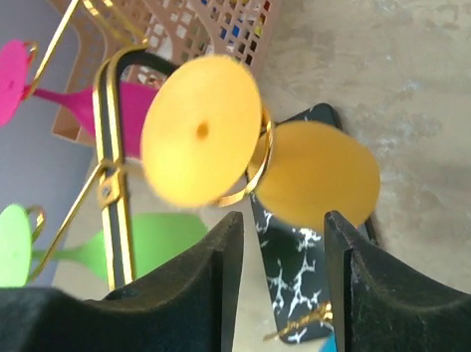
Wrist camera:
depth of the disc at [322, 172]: 25.3 centimetres
